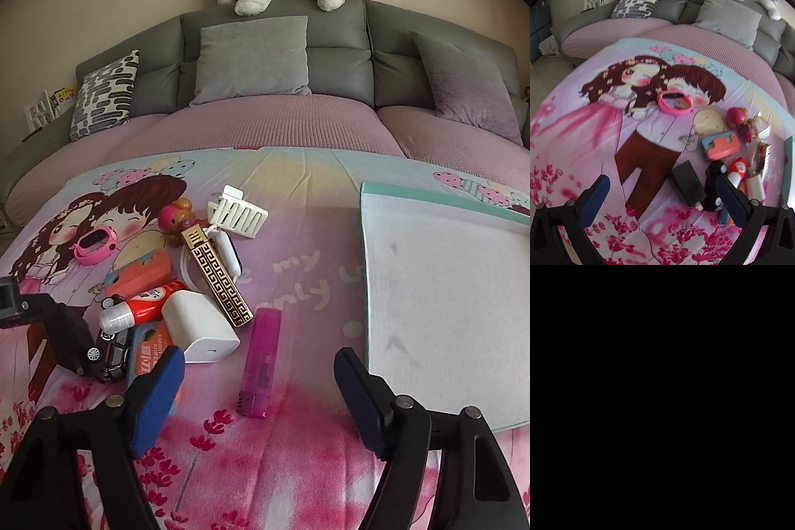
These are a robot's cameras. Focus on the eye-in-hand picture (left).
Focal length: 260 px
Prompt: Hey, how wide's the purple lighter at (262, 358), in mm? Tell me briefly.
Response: The purple lighter at (262, 358) is roughly 20mm across.

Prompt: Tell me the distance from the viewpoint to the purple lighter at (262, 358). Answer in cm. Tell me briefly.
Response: The camera is separated from the purple lighter at (262, 358) by 17cm.

